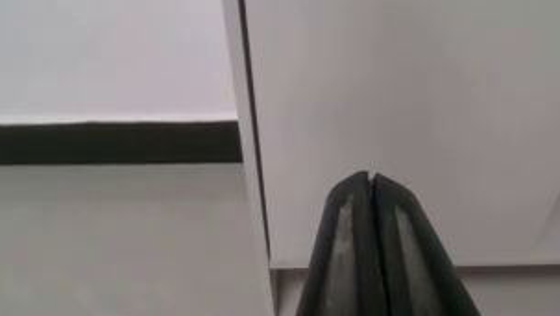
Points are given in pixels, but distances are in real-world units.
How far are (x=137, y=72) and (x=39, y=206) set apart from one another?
0.190 metres

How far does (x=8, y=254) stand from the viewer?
64.5cm

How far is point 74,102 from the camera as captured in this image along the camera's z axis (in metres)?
0.672

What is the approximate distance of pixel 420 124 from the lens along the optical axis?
37.0 cm

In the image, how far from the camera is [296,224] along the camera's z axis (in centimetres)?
43.6

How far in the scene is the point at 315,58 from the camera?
336mm

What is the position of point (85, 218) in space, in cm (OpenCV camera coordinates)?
(-21.2, 6.8, 67.2)

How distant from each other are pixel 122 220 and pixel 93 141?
0.099 metres

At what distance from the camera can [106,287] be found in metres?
0.614

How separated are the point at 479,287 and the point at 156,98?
39.1 cm

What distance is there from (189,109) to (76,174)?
158 mm

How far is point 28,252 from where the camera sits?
646 mm

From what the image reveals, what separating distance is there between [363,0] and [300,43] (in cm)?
4.0

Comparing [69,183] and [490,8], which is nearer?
[490,8]

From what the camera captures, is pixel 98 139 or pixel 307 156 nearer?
pixel 307 156

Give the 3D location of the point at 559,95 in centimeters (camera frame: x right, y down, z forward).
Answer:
(16.5, -3.7, 35.4)

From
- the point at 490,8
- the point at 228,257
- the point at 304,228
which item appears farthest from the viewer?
the point at 228,257

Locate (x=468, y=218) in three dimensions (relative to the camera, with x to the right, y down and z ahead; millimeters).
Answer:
(137, 45, 434)

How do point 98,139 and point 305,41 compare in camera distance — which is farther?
point 98,139

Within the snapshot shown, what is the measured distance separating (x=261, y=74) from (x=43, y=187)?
1.474 feet

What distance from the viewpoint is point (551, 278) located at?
579 millimetres

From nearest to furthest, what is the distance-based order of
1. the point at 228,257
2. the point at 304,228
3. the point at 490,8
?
the point at 490,8, the point at 304,228, the point at 228,257

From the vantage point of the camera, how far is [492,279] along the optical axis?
0.581 meters
